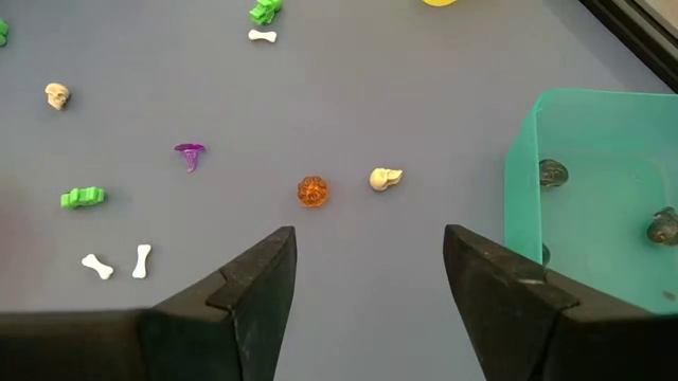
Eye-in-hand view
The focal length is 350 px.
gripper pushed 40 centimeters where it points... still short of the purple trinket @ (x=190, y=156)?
No
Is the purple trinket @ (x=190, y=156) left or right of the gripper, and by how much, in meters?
Left by 0.132 meters
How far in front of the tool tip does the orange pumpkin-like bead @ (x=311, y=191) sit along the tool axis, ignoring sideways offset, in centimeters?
14.5 centimeters
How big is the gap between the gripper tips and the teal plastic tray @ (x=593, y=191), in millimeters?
222 millimeters
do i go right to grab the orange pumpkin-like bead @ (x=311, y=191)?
No
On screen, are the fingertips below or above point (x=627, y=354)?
Above
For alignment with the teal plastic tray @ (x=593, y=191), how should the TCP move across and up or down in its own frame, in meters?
Right by 0.174 meters, down by 0.032 meters
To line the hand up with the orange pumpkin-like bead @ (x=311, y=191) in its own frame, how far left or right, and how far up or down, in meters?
Left by 0.030 meters, down by 0.036 meters
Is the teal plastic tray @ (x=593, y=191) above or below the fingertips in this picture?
Above
